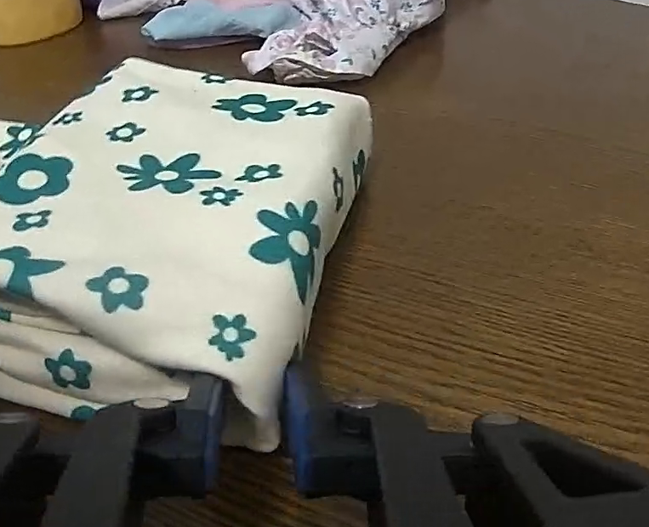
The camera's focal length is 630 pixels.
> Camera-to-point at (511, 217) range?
roughly 26.2 cm
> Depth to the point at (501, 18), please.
roughly 49.7 cm
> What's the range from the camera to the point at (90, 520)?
roughly 6.4 cm
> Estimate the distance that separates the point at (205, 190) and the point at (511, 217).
roughly 14.1 cm
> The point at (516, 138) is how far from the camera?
roughly 32.0 cm
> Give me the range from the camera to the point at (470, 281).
roughly 23.0 cm
